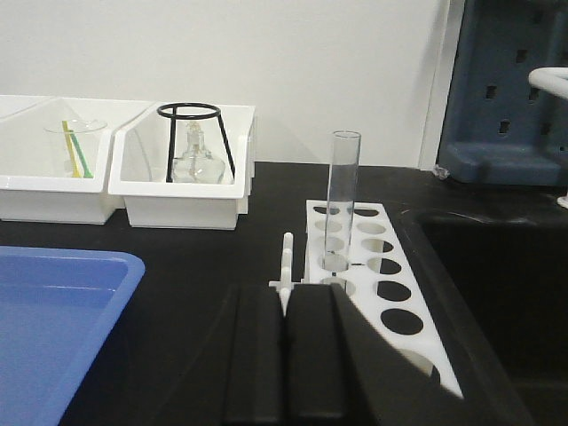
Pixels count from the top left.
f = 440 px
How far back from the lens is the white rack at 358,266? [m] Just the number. 0.303
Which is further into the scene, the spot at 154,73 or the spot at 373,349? spot at 154,73
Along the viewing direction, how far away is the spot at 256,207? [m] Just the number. 0.607
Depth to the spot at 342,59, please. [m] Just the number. 0.720
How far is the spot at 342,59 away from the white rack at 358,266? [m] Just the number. 0.501
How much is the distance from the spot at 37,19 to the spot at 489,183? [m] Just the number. 0.751
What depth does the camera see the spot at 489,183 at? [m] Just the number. 0.679
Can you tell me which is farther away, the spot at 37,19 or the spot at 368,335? spot at 37,19
